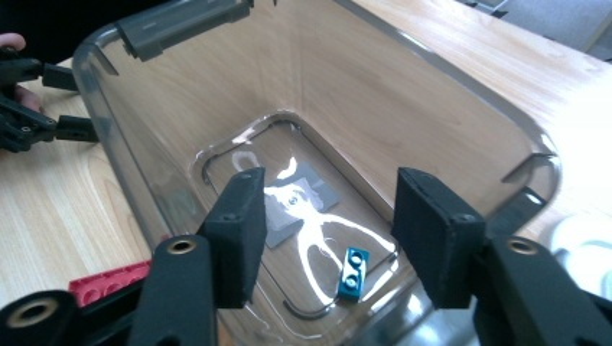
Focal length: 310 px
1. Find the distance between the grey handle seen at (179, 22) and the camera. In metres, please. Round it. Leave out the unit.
0.22
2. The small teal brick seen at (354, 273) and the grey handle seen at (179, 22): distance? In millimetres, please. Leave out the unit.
219
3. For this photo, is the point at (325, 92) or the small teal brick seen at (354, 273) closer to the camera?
small teal brick seen at (354, 273)
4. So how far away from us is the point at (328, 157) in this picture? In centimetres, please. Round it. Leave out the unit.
29
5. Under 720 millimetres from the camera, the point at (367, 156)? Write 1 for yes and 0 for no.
1
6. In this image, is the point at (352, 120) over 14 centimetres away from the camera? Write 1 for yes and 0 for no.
1
